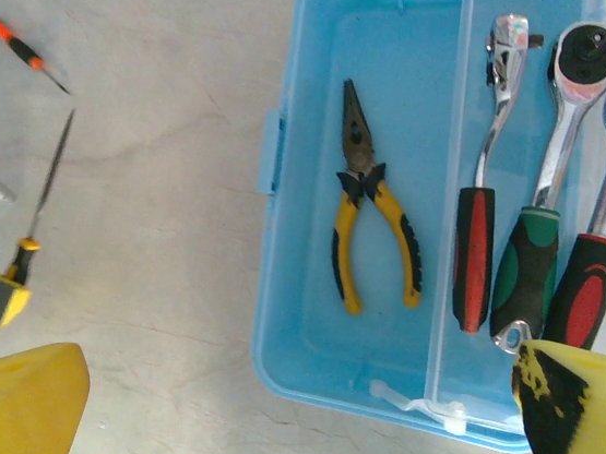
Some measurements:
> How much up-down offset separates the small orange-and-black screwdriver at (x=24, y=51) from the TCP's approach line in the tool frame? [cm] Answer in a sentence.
I'd say 2.3 cm up.
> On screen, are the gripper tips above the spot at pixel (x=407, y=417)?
Yes.
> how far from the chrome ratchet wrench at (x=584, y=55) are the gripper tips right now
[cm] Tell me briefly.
19.1 cm from the fingertips.
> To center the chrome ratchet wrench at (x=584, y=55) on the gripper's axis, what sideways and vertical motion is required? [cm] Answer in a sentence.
To center the chrome ratchet wrench at (x=584, y=55) on the tool axis, the gripper moves 12.9 cm to the right and 4.8 cm up.
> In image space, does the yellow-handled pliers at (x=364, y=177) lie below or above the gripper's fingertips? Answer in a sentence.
The yellow-handled pliers at (x=364, y=177) appears above the gripper's fingertips in the image.
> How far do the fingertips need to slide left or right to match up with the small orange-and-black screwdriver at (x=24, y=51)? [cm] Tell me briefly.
Something like 26.2 cm to the left.
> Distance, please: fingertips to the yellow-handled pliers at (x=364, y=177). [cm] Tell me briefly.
About 21.1 cm.
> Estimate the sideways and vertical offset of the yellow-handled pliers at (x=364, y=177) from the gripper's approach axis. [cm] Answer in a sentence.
The gripper should go 4.6 cm to the right and 4.0 cm down.
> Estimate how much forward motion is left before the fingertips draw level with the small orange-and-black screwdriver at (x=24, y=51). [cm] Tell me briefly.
36.4 cm from the fingertips.
